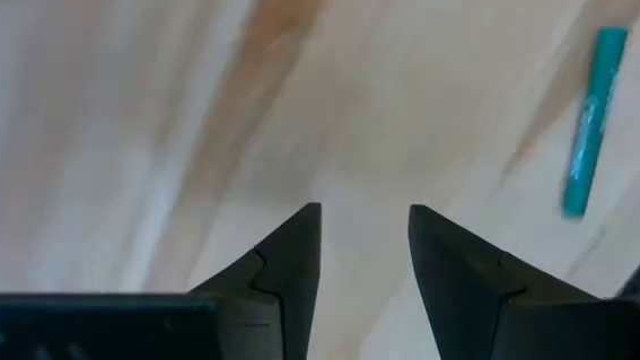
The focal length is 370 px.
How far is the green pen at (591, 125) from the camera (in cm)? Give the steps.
Real size ~ 7.5 cm
Opposite edges: (570, 217), (614, 27)
Apparent size = sqrt((614 - 570)**2 + (217 - 27)**2) = 195 px
Distance = focal length * real size / apparent size = 370 * 7.5 / 195 = 14.2 cm
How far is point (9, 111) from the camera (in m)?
0.08
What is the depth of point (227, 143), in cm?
9.5
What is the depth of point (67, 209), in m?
0.09
